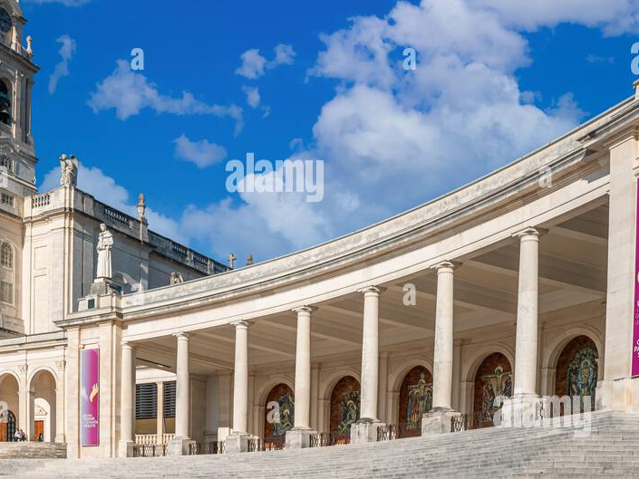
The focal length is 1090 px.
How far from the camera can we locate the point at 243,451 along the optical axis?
46.1 meters

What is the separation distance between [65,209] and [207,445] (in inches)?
841

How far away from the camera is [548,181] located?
33164mm

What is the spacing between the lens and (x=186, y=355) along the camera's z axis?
51.8 metres

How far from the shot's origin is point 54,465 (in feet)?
155

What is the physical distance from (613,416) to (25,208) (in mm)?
54743

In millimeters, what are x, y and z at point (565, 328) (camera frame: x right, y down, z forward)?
(10039, 3632, 45056)

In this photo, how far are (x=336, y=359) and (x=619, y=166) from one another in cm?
3016

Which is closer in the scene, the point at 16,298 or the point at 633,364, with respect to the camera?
the point at 633,364

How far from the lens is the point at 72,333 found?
184 ft

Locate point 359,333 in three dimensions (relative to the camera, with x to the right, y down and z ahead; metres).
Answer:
(1.94, 4.62, 53.53)

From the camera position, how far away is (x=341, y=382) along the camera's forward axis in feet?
193

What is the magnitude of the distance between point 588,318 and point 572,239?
7.46m

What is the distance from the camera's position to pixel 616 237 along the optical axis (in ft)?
98.4

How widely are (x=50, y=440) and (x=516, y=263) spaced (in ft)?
128

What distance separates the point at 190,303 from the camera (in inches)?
2017

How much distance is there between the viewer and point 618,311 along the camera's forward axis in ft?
97.1

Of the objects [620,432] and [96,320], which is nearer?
[620,432]

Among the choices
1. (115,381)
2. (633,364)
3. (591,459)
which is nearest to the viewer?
(591,459)

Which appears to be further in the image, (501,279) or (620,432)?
(501,279)

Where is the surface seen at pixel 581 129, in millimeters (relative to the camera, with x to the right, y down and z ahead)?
(7838, -3289, 32894)

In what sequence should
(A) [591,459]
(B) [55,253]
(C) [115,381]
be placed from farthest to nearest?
(B) [55,253], (C) [115,381], (A) [591,459]

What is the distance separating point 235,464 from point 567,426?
15136 mm
